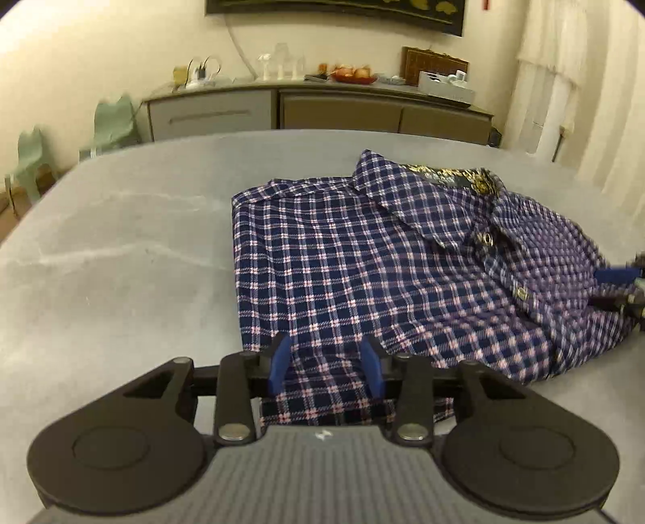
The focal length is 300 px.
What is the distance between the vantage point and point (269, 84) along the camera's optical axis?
1127mm

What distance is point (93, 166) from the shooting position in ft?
1.037

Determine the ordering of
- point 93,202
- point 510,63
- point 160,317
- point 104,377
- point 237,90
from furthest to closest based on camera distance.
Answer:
1. point 510,63
2. point 237,90
3. point 93,202
4. point 160,317
5. point 104,377

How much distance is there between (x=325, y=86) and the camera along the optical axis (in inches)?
45.95

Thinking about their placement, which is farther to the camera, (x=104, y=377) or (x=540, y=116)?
(x=540, y=116)

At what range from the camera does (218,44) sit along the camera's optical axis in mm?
1187

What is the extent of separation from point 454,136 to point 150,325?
5.374 ft

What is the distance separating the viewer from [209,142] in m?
0.351

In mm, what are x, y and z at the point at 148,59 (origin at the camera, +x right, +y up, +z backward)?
(-991, 1190, -1132)

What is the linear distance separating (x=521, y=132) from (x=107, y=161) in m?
2.013

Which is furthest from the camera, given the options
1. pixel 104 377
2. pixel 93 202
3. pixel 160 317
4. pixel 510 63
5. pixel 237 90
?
pixel 510 63

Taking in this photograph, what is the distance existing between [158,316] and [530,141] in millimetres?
2053

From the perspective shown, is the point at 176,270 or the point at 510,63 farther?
the point at 510,63

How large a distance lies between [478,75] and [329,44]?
98.1cm

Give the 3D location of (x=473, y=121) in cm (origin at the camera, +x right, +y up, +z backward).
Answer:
(78.7, 80.7, -131.2)

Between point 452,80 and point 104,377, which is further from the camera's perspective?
point 452,80

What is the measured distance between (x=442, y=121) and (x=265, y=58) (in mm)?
939

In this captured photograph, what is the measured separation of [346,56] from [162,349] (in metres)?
1.747

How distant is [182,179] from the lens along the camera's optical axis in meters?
0.257

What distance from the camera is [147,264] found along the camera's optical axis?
161 millimetres

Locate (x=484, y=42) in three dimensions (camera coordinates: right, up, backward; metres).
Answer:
(1.013, 1.470, -1.281)

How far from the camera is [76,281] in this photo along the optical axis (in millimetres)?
144

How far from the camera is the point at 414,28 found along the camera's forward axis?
1239 millimetres
